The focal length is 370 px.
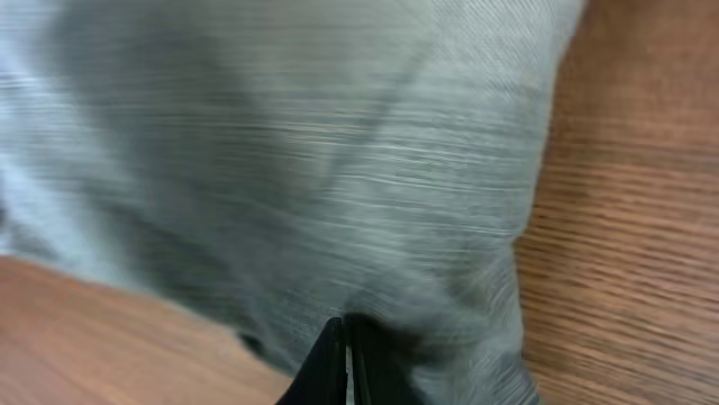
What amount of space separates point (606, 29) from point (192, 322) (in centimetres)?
21.1

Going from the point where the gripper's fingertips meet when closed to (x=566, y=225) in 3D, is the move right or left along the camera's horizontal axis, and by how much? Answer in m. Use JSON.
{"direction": "right", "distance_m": 0.063}

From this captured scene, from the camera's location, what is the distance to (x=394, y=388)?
0.059 m

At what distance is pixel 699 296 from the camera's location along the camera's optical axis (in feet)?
0.319

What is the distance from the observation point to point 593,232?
0.105 m

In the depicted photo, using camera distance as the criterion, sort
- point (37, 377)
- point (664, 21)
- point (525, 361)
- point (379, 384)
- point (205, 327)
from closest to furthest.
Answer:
1. point (379, 384)
2. point (664, 21)
3. point (525, 361)
4. point (205, 327)
5. point (37, 377)

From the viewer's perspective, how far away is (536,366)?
119 mm

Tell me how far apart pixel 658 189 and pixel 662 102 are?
0.89 inches

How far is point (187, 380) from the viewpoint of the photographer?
204 millimetres

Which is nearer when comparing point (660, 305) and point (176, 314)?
point (660, 305)

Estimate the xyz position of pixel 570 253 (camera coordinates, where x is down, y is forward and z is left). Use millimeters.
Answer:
(16, 109, -64)

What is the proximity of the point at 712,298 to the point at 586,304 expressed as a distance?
2.9cm

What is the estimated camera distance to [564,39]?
0.320 feet

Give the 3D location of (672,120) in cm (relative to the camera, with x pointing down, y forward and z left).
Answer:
(-2.1, 9.2, -8.1)

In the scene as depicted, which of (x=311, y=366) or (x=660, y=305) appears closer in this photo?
(x=311, y=366)

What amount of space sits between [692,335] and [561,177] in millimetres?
55

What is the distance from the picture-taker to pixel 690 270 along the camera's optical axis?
0.097m

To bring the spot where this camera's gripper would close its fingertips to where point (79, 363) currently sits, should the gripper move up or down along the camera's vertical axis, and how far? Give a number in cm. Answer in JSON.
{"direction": "down", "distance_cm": 8.1}

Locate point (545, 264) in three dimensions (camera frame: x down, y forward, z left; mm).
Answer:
(20, 112, -59)

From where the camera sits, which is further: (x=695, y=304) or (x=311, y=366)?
(x=695, y=304)

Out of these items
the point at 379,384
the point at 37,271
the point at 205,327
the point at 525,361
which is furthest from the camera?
the point at 37,271

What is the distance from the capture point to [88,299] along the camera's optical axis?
0.765ft

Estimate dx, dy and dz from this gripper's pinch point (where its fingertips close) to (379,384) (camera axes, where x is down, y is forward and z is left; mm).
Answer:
(-5, -35, -4)

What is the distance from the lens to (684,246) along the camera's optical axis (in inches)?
3.80

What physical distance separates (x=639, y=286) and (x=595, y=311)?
14 millimetres

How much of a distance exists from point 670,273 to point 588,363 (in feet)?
0.119

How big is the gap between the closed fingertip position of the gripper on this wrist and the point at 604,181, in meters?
0.081
